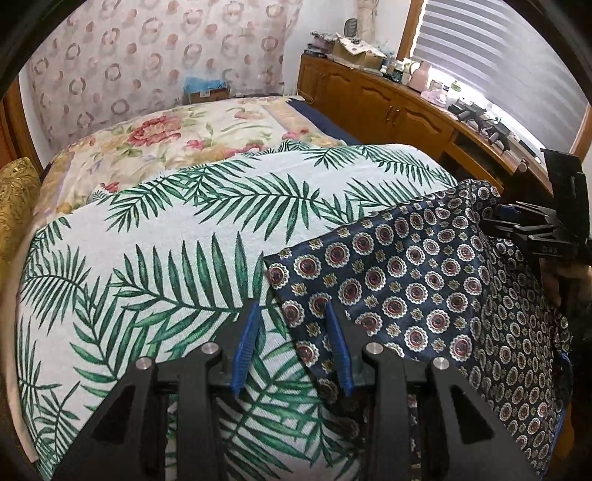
Give a pixel on the palm-leaf sheet, and its distance along the optical axis in inches. (Use n/a if it's out of view.)
Answer:
column 156, row 280, 5.2 inches
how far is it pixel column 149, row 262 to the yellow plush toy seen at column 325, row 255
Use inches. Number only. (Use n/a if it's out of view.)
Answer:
n/a
At which pixel can you see a navy garment, and how far away, in inches? (Use n/a if it's out of view.)
Answer:
column 425, row 292, 5.4 inches
